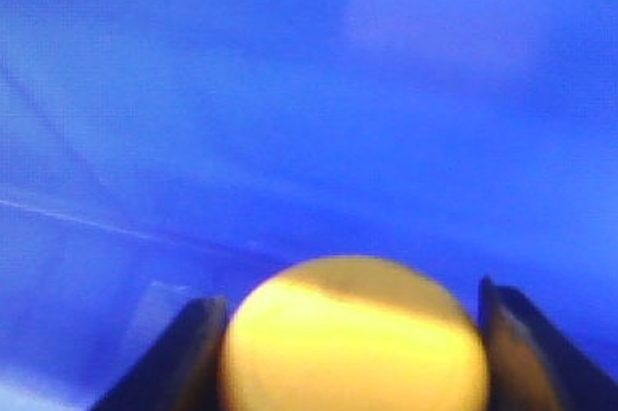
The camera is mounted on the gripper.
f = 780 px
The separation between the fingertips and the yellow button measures 1.5cm.
